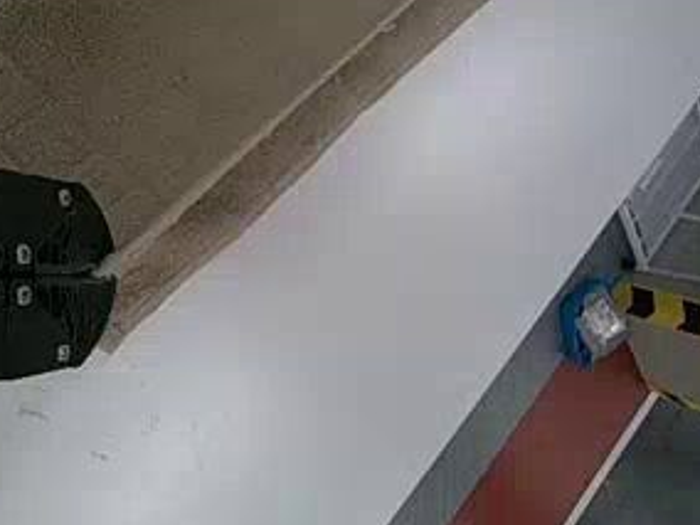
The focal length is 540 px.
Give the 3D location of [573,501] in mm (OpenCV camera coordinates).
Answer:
(1053, 1140, 2630)

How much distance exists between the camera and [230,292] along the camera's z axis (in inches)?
12.80

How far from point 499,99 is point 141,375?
326 millimetres

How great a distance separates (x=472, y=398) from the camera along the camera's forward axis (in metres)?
0.492

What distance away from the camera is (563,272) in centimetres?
52.8

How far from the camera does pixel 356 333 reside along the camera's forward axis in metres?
0.394

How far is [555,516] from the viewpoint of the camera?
256.0 cm

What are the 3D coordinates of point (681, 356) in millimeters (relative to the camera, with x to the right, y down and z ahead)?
(1323, 378, 2273)

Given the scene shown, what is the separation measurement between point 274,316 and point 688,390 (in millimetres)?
2673

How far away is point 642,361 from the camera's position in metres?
2.528

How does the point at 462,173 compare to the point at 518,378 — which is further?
the point at 518,378

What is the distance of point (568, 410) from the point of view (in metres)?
2.363

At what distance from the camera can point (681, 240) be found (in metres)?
2.254

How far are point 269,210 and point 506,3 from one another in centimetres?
23.8

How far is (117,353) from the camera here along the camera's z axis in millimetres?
289

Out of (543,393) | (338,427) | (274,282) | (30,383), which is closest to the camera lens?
(30,383)

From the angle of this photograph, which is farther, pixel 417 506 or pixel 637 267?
pixel 637 267

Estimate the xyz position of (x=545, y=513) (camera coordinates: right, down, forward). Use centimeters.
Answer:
(88.3, 114.4, 249.9)

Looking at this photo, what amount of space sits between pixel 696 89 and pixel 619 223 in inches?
69.18

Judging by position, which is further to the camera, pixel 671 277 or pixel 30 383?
pixel 671 277

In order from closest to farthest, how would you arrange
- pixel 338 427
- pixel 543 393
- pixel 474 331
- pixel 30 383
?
pixel 30 383 → pixel 338 427 → pixel 474 331 → pixel 543 393

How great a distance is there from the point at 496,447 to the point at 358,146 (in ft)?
6.519

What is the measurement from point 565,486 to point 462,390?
242.5 cm
